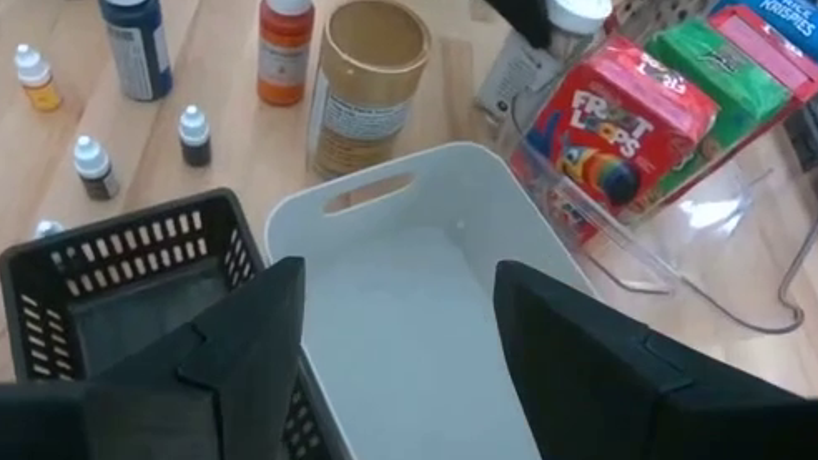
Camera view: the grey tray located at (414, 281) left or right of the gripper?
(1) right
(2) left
(1)
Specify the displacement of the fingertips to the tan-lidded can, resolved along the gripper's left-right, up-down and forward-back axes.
Left 0.7 cm, then up 1.1 cm, then forward 18.5 cm
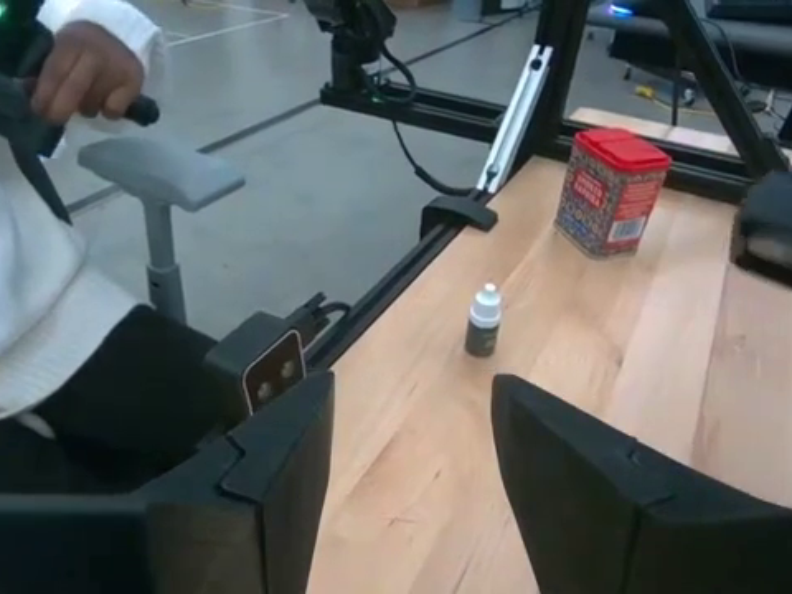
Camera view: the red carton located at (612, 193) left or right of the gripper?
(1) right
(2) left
(1)
